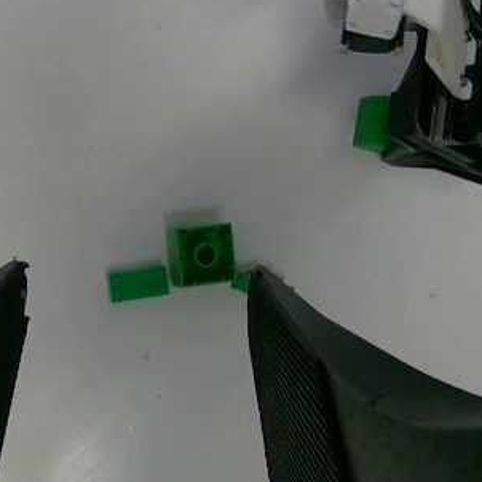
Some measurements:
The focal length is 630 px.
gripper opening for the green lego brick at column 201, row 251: 3 centimeters
